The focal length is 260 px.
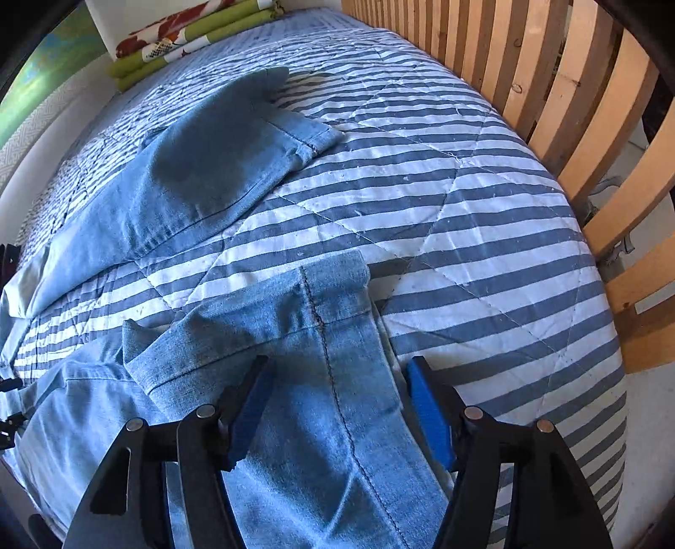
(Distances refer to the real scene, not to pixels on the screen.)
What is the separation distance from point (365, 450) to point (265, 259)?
0.115 meters

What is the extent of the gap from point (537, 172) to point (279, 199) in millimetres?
204

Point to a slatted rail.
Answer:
[548,105]

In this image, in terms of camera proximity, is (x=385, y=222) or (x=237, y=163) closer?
(x=385, y=222)

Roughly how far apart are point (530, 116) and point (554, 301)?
20.6 cm

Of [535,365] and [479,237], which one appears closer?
[535,365]

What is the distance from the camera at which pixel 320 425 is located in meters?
0.108

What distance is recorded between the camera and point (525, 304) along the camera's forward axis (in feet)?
0.392

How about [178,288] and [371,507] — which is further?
[178,288]

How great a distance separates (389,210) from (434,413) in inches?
4.54

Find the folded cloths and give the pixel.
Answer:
[190, 33]

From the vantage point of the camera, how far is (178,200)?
0.146m

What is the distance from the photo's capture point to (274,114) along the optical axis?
0.638 feet

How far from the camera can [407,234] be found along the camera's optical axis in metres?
0.144

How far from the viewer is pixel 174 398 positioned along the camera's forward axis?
10.5cm

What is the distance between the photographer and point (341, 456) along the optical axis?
0.333 ft

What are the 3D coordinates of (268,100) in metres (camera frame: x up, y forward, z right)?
(0.202, 0.215, -0.073)

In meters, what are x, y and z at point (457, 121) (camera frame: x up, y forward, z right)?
(0.149, 0.176, 0.105)

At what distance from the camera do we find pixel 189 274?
0.500 feet
